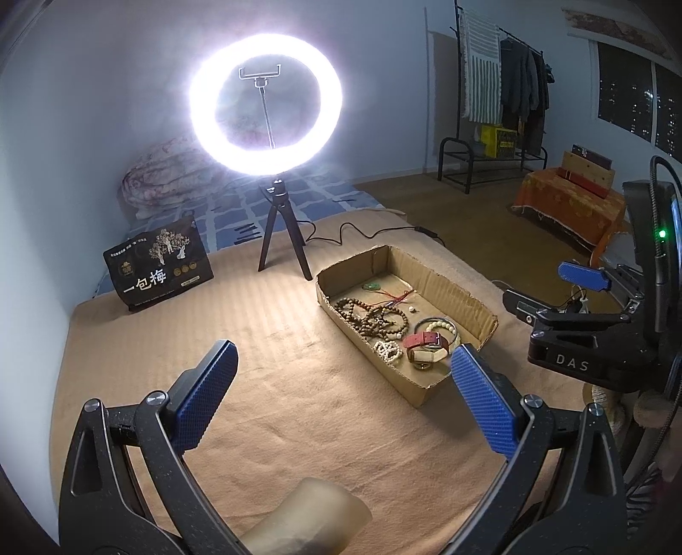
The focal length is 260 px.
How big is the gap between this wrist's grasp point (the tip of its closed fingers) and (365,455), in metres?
0.221

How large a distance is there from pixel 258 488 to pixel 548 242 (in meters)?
1.661

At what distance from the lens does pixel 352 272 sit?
47.4 cm

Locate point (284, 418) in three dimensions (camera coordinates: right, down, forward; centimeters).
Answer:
(-7.3, 19.2, 29.5)

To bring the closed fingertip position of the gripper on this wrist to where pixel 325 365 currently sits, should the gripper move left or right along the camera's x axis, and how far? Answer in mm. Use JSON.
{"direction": "left", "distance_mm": 24}

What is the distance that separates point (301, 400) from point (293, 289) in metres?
0.233

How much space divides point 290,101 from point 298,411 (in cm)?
47.8

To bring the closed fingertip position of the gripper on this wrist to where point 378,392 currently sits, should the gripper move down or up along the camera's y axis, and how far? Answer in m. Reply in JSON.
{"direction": "down", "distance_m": 0.128}

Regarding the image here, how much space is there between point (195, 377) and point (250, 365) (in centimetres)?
32.0

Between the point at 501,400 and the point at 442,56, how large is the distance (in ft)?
8.126

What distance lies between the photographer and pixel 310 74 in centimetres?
35.8

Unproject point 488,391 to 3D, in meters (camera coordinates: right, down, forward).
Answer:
(0.051, 0.042, 0.074)

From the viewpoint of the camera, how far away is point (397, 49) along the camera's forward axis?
1.419 m

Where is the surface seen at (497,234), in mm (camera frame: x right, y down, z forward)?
(862, -195, 1264)

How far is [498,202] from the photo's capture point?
1599 mm

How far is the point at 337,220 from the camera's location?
0.727 metres

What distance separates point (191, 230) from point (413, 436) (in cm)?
54.4

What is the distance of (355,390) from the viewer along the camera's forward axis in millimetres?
326

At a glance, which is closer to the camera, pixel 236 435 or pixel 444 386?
pixel 236 435

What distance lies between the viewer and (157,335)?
406mm

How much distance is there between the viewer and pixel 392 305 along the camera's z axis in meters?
0.441

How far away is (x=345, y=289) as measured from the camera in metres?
0.479

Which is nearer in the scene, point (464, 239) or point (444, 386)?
point (444, 386)

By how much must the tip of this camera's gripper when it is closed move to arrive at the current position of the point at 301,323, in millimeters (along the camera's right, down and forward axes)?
(-67, 55, 298)

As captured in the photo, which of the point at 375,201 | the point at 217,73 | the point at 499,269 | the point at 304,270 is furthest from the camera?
the point at 499,269

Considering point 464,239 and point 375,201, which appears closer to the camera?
point 375,201

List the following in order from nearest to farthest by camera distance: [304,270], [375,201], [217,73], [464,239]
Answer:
[217,73] < [304,270] < [375,201] < [464,239]
